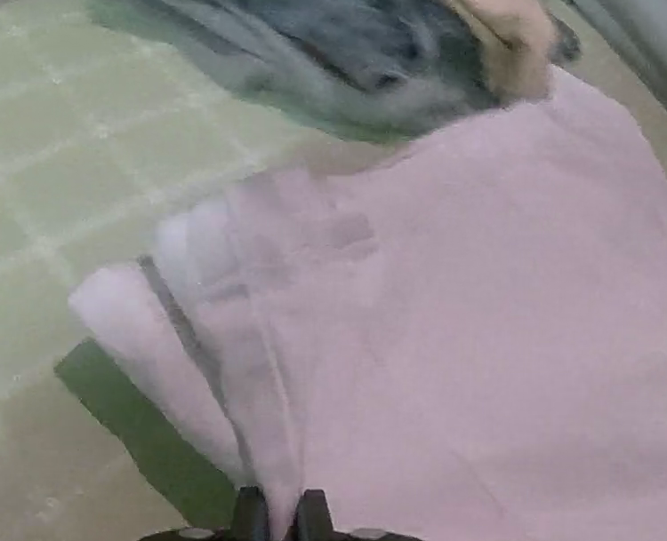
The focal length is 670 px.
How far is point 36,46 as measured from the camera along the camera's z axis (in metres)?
0.261

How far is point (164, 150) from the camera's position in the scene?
9.98 inches

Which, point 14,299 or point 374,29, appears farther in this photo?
point 374,29

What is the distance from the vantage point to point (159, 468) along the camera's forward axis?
18.4cm

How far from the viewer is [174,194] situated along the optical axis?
0.243 m

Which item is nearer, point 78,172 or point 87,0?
point 78,172

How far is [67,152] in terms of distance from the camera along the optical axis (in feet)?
0.770

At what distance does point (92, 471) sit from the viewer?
0.574ft

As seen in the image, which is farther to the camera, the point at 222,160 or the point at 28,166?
the point at 222,160

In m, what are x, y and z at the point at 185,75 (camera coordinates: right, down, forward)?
(-0.064, -0.088, 0.283)

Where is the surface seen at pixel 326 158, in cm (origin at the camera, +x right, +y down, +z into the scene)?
(-0.3, -4.9, 28.7)

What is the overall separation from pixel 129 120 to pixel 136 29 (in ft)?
0.209

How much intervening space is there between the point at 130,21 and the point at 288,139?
9.9 cm

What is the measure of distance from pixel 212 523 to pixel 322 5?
0.225 metres

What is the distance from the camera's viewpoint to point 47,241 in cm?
21.1

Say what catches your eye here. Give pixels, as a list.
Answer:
- pale pink-white garment [504, 324]

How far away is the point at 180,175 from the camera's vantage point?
9.83 inches

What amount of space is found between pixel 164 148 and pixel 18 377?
0.111m
